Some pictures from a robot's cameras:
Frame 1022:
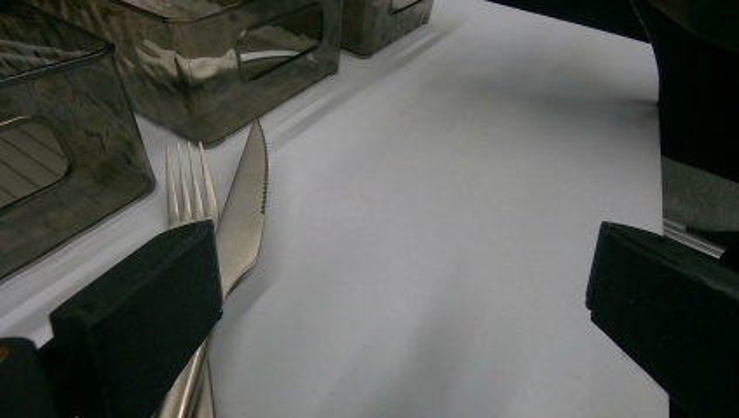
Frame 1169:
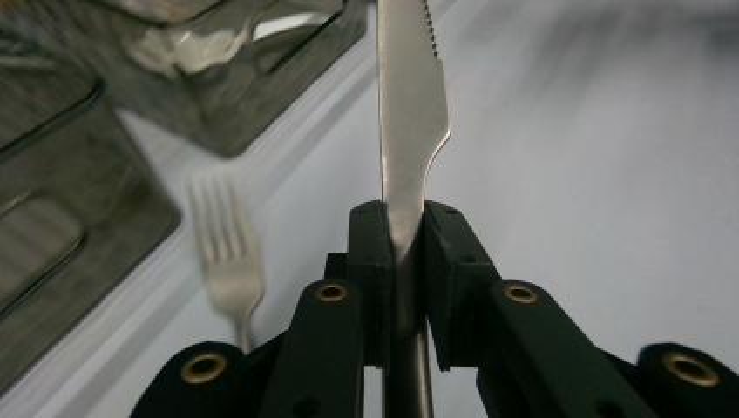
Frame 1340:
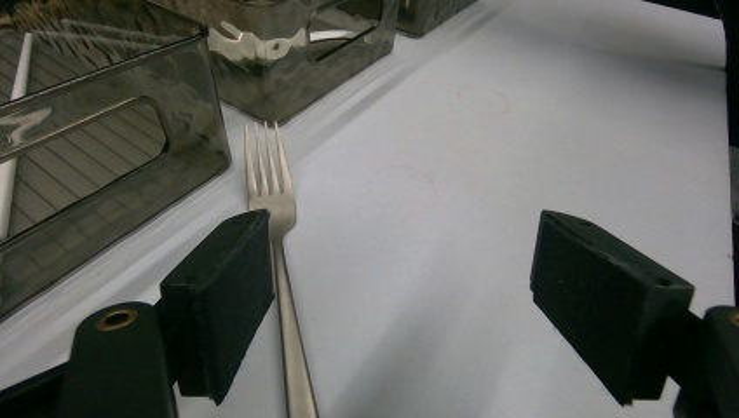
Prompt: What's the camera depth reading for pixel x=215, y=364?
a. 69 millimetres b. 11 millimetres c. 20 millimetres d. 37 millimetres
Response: a.

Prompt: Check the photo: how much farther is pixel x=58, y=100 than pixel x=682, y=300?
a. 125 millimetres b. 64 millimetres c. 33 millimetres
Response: b.

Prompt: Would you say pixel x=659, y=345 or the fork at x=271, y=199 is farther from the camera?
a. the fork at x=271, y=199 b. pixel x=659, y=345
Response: a.

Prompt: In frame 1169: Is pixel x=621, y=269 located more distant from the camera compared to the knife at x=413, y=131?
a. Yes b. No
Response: a.

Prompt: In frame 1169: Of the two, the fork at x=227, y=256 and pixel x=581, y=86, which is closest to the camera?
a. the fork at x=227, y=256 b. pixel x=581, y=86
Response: a.

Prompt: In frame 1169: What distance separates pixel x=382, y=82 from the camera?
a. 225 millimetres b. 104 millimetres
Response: b.

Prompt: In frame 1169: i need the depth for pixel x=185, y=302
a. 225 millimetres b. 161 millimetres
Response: b.

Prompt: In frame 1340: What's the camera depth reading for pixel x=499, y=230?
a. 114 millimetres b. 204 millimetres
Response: b.

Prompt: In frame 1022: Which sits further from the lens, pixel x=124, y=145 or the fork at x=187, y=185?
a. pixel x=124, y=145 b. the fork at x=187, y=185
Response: b.

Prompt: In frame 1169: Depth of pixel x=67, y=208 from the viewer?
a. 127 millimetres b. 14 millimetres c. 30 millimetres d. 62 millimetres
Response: a.

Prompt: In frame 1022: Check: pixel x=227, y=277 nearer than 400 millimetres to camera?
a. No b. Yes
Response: b.

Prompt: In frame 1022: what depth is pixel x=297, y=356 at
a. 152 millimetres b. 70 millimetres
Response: a.

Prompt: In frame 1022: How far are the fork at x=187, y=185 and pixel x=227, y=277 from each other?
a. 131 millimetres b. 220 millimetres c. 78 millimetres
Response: c.

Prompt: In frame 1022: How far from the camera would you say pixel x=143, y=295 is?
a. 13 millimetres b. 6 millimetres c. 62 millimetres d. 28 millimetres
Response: c.

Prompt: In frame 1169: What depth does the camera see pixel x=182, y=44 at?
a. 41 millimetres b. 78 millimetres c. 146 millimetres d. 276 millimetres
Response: c.

